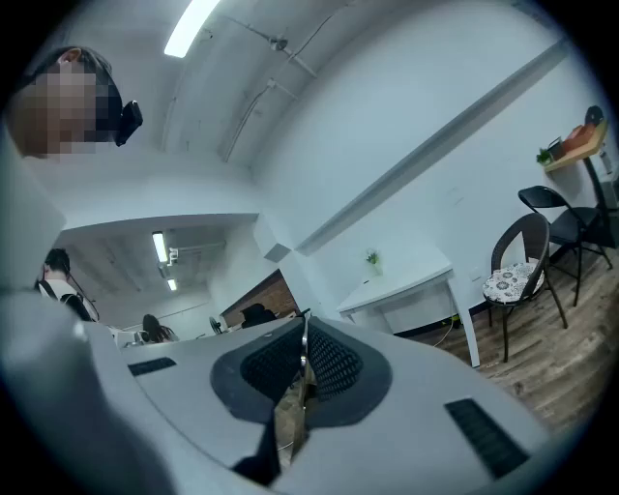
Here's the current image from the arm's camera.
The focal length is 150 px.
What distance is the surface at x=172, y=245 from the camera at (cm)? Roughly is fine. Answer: 290 centimetres
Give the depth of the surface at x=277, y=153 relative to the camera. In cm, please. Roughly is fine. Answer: 180 centimetres
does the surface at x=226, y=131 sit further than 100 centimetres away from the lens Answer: yes
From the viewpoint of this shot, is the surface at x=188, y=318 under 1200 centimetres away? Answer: yes
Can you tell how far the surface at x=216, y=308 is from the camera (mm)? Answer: 6156 millimetres
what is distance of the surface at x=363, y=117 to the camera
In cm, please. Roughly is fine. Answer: 104 centimetres
